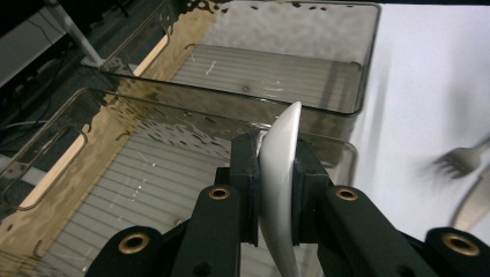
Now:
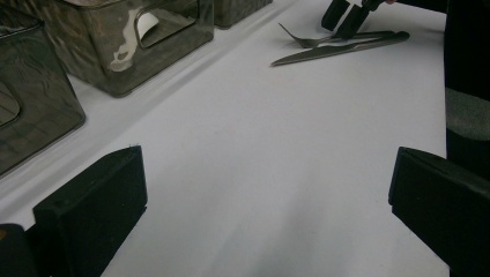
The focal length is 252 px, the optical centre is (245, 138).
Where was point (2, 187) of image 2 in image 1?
out of view
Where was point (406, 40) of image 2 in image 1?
out of view
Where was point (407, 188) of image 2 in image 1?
on the gripper
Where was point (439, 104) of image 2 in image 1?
out of view
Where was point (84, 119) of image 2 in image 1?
out of view
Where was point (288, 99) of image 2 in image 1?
out of view
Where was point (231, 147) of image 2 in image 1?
out of view
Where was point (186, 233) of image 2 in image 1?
out of view
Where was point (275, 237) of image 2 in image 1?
out of view
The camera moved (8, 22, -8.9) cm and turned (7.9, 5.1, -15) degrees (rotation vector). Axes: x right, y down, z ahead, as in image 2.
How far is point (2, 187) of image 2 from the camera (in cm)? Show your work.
Same point in image 1: out of view, so can't triangulate
Depth by eye ≈ 15.9 cm
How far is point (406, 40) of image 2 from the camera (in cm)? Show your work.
Same point in image 1: out of view, so can't triangulate
Depth by eye ≈ 35.0 cm
